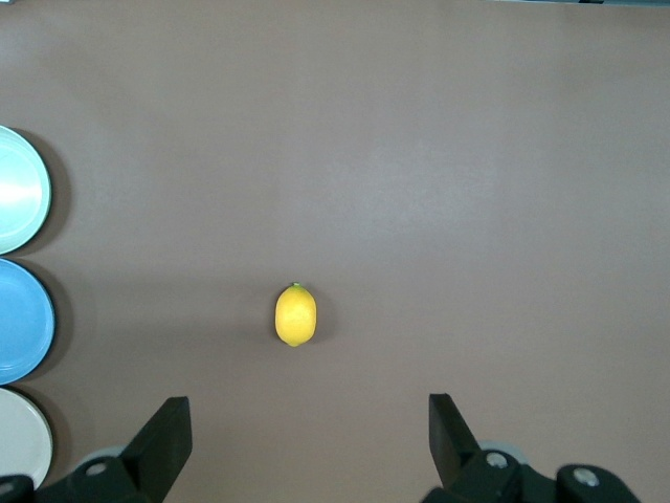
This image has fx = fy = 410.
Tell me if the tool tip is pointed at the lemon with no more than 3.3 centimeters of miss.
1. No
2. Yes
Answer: 1
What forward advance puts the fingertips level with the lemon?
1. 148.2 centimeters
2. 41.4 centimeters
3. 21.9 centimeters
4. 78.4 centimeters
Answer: 2
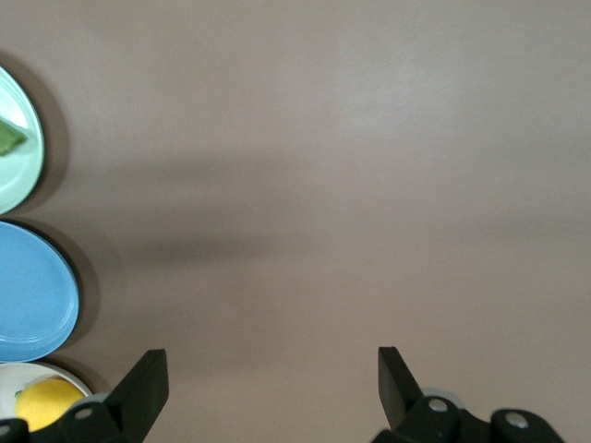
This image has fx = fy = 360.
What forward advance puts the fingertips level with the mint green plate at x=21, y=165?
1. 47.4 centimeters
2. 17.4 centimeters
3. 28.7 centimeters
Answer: 3
